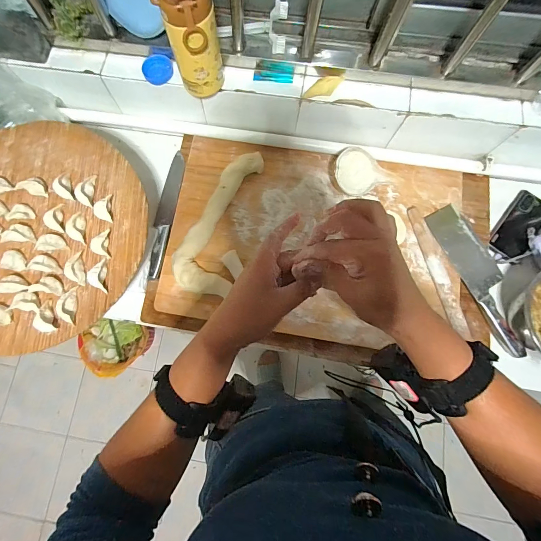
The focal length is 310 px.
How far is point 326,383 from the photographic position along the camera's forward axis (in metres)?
1.297

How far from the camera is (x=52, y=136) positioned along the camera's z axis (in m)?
0.552

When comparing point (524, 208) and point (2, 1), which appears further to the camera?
point (524, 208)

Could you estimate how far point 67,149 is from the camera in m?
0.552

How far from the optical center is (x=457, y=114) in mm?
586

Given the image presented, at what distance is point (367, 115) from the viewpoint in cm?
58.3

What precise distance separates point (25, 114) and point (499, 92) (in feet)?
2.918

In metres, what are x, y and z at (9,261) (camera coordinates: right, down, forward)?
(-0.452, -0.017, 0.503)

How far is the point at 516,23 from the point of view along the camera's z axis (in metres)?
0.527

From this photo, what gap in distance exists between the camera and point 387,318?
279 mm

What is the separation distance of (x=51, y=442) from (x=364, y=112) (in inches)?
64.13

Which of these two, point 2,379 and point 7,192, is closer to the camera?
point 7,192

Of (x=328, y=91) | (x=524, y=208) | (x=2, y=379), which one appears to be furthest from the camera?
(x=2, y=379)

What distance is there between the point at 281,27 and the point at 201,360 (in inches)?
23.07

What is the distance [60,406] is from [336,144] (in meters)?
1.423

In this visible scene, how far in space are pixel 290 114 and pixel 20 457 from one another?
161.9 centimetres

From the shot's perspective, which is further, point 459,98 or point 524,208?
point 524,208

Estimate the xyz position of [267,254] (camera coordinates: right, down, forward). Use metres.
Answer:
(-0.005, -0.017, 0.303)

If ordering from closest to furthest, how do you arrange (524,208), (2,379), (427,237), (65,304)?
(65,304) → (427,237) → (524,208) → (2,379)

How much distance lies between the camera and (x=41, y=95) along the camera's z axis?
0.583 m

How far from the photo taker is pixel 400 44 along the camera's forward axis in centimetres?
55.8

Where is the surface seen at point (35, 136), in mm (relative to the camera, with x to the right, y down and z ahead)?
(-452, -258, 548)

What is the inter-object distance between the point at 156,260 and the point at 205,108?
331mm
